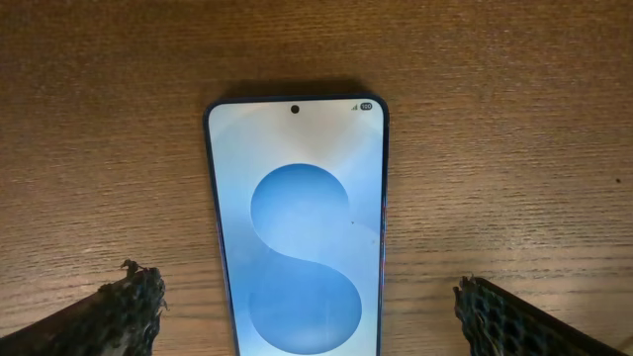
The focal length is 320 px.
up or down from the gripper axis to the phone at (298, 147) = up
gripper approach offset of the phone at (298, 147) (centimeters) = 5.7
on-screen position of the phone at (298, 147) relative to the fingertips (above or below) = above
